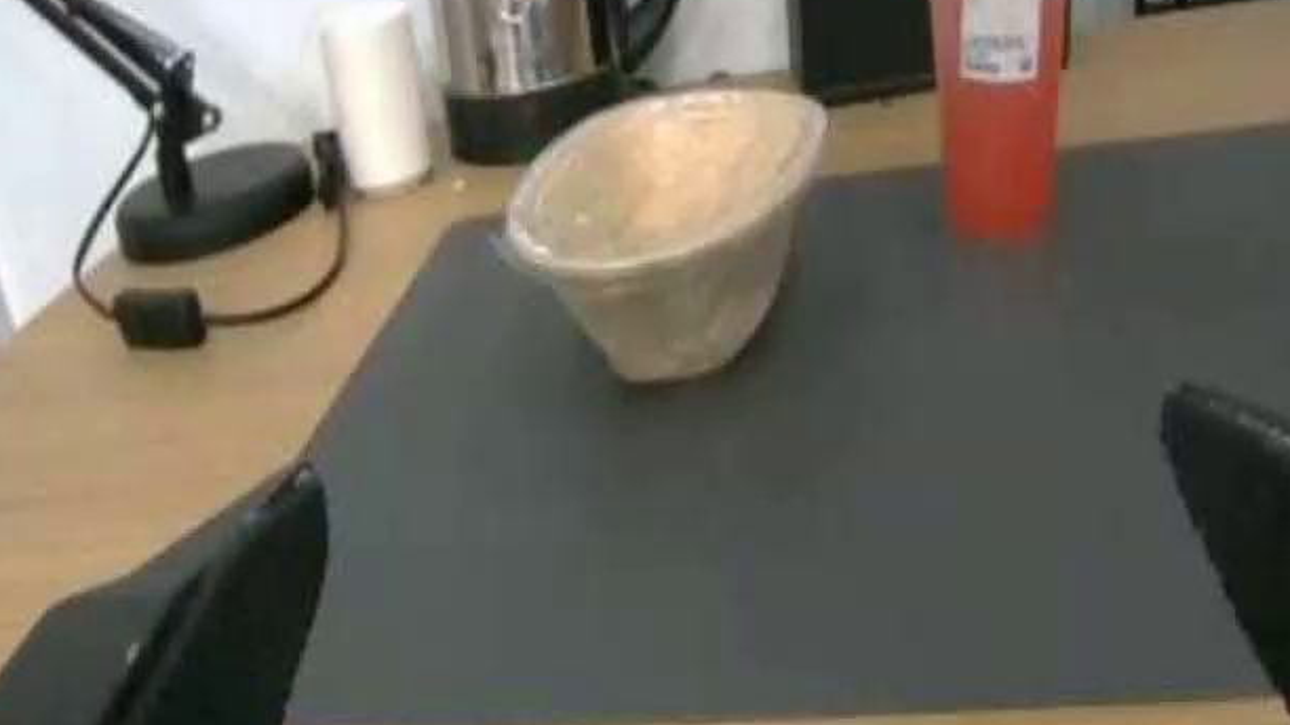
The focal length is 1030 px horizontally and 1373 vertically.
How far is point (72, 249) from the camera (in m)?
1.04
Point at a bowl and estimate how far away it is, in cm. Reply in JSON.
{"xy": [650, 264], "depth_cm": 40.8}
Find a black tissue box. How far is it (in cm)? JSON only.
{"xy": [861, 36], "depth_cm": 76.8}
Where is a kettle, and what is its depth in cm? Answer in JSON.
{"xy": [544, 36], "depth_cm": 77.4}
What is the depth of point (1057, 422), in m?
0.41
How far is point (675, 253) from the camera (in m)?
0.41
